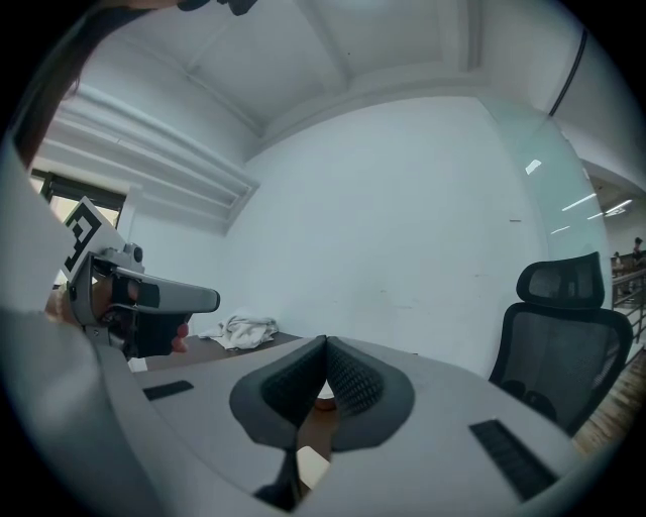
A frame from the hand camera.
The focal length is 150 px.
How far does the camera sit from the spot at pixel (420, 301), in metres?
0.717
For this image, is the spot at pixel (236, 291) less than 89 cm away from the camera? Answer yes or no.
no
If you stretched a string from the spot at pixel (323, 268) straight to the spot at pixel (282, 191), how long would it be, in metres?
0.857
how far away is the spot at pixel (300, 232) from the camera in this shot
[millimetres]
1138
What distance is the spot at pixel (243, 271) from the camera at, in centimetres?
140.8
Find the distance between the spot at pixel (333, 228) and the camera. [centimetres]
101.0
